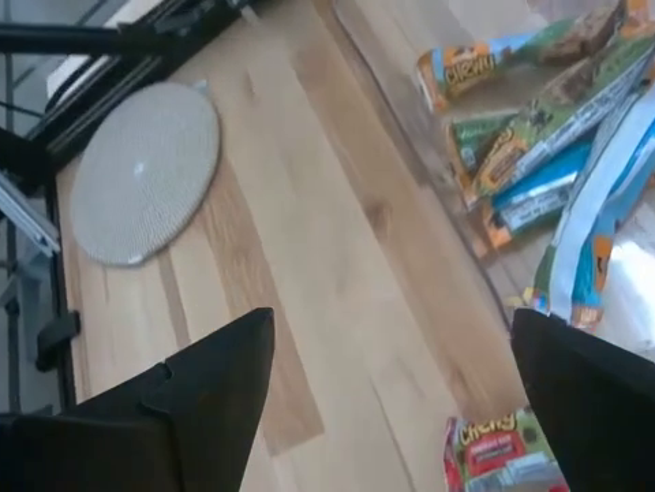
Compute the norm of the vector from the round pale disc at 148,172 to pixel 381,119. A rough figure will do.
Roughly 242 millimeters in a straight line.
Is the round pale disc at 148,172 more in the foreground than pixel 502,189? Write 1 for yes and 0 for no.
0
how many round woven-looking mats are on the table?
There is one round mat on the table.
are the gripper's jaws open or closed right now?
The gripper's jaws are open.
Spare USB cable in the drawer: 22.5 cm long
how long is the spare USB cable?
The spare USB cable is 22.5 cm long.
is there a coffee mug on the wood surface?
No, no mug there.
